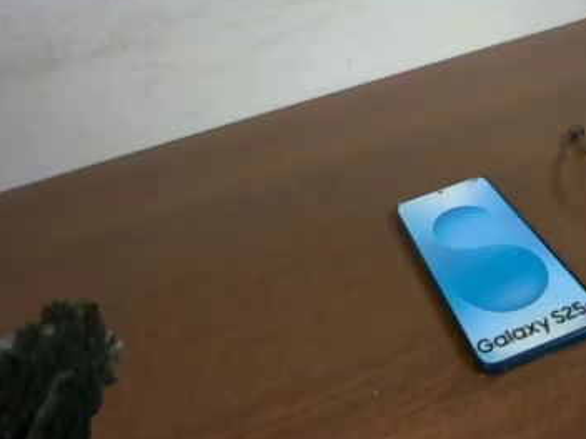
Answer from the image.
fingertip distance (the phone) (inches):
9.1
